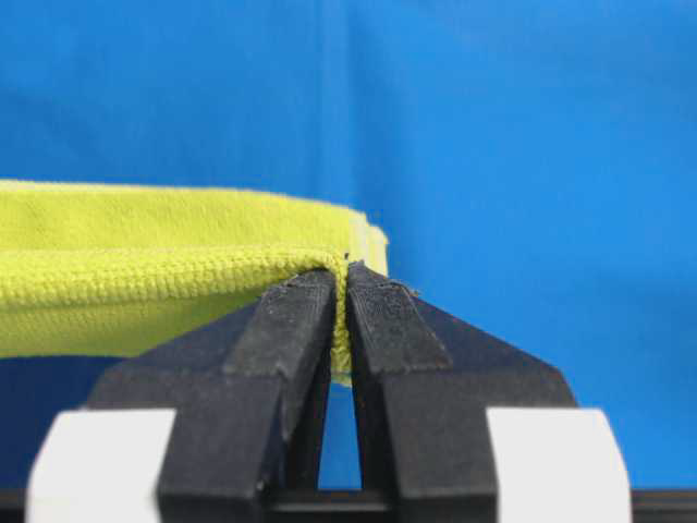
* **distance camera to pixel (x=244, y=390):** 81 millimeters
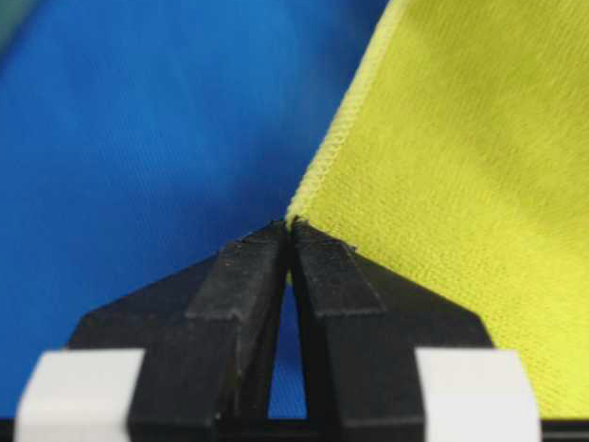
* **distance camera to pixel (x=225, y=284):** 105 millimeters
